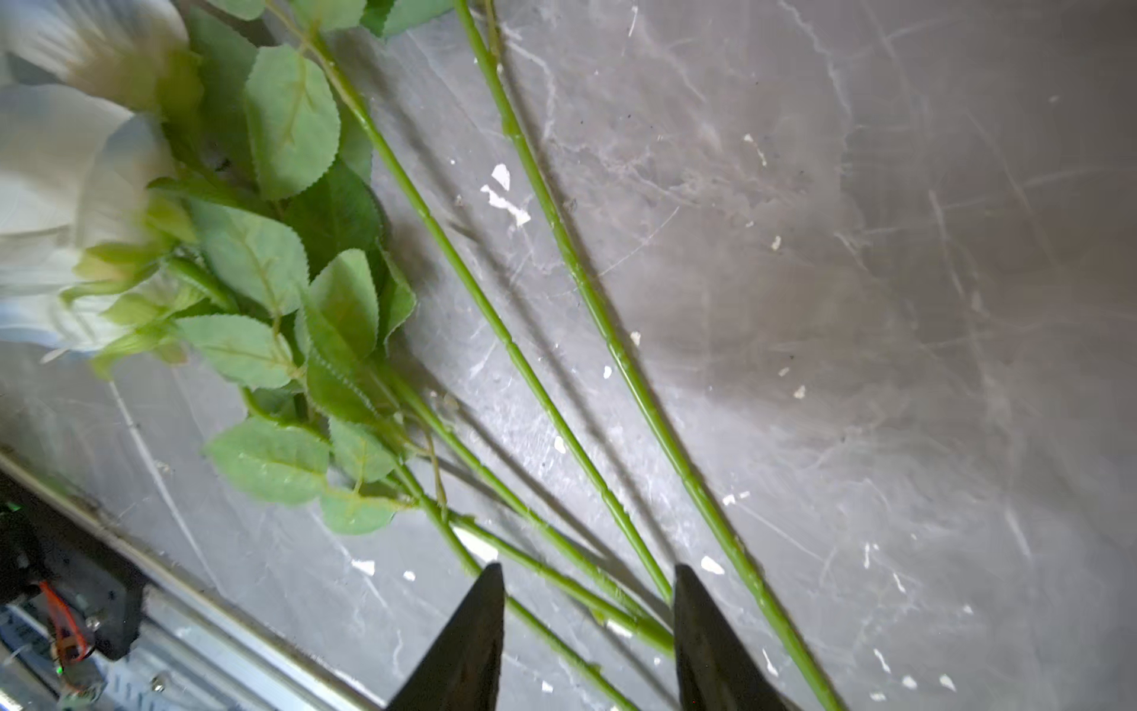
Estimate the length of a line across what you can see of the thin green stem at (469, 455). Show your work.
Physical span ≈ 15.6 cm
Opposite edges: (376, 366), (639, 617)
Apparent span = √((639 − 376)² + (617 − 366)²) = 364 px
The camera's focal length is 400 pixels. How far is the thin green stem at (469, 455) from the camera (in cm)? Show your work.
Depth = focal length × physical span / apparent span = 400 × 15.6 / 364 = 17.1 cm
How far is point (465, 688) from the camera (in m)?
0.068
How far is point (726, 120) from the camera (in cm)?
14.1
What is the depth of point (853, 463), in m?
0.150
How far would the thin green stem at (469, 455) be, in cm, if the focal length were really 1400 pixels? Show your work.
Depth = focal length × physical span / apparent span = 1400 × 15.6 / 364 = 60.0 cm
